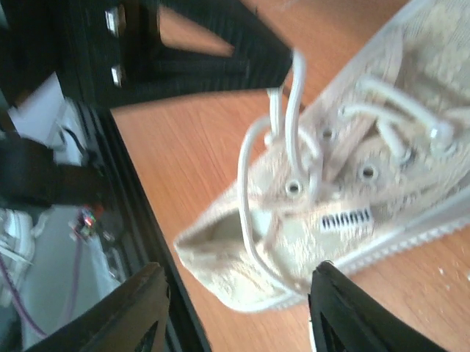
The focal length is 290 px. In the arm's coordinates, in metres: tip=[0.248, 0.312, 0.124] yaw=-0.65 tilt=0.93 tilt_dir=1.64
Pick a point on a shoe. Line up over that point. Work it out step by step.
Shoe: at (360, 180)
Where the gripper would land: (358, 257)
Gap right in the picture ≈ 0.021 m
Gap up in the picture ≈ 0.040 m
Picture right, in the arm's axes = (cos(yaw), sin(yaw)) = (cos(-0.65), sin(-0.65)) = (0.796, -0.605)
Picture up, in the arm's axes = (-sin(yaw), cos(yaw)) = (0.605, 0.796)
Move = gap right × picture right + gap up × picture up = 0.021 × (0.796, -0.605) + 0.040 × (0.605, 0.796) = (0.041, 0.019) m
New position = tip + move = (0.248, 0.312) + (0.041, 0.019) = (0.289, 0.331) m
Distance to move = √(0.041² + 0.019²) = 0.045 m
Lined up before moving (within 0.02 m)? 0.045 ≥ 0.02, so no
